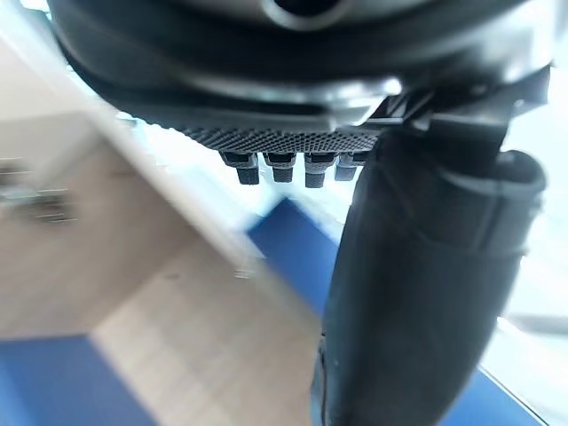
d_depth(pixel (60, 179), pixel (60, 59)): 4.1 cm
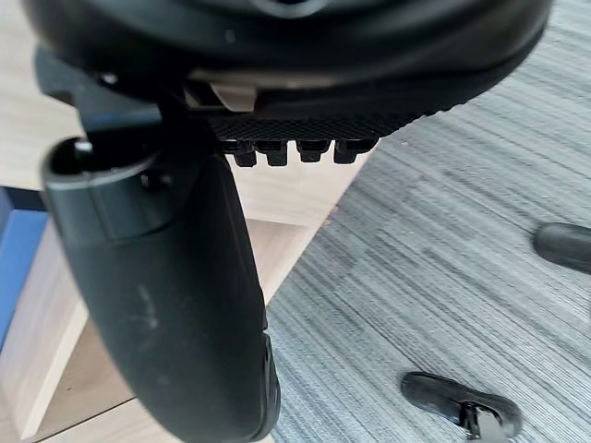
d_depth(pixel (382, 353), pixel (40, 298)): 26.5 cm
